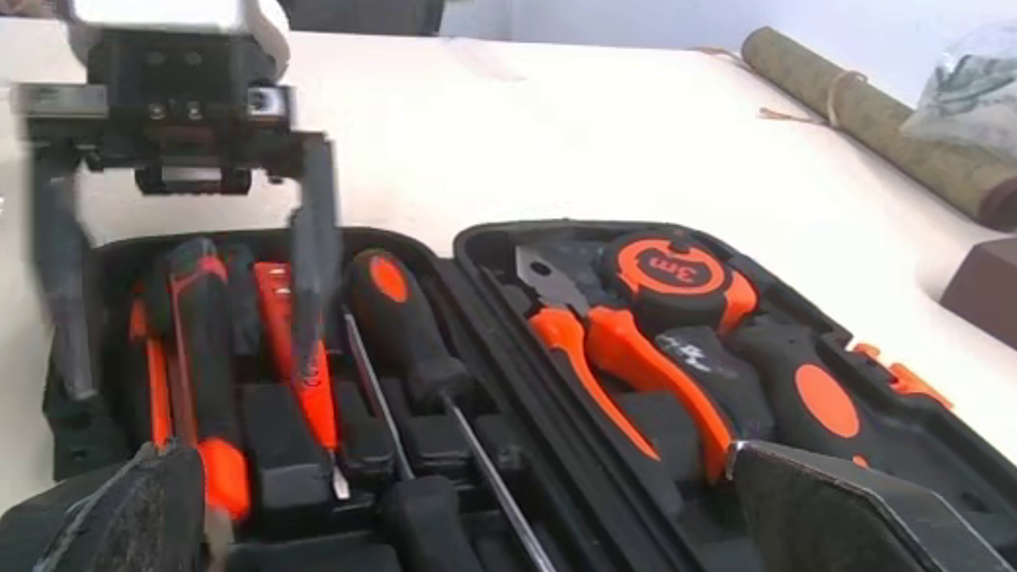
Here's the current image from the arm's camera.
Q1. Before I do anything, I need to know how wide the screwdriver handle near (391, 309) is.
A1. 2.6 cm

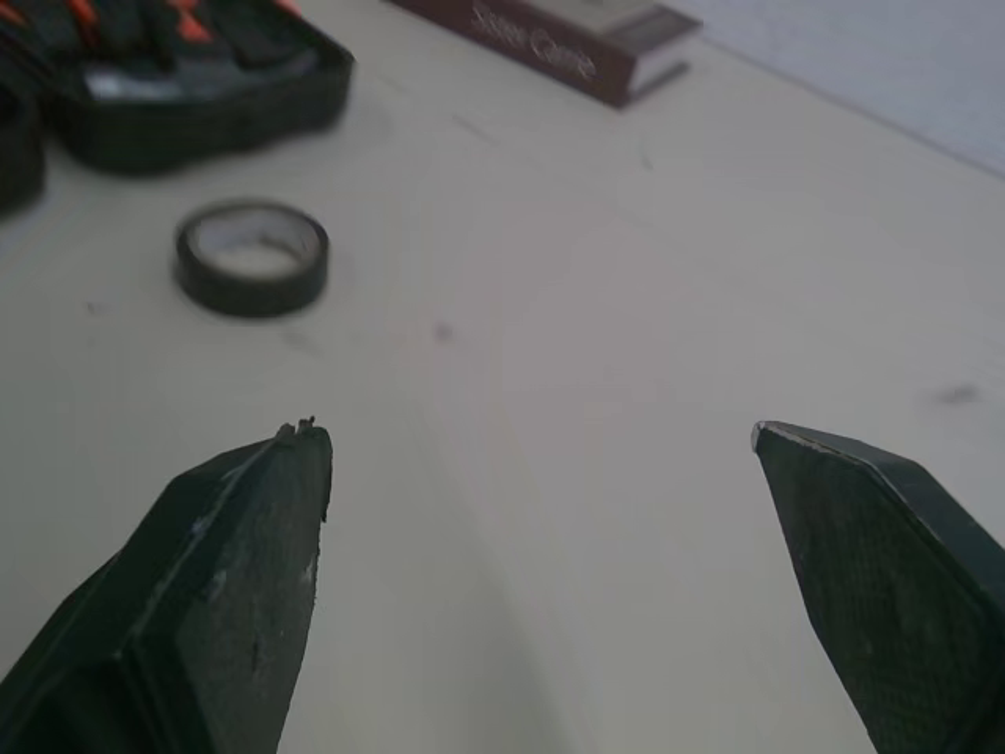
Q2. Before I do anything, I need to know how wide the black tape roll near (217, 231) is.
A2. 5.1 cm

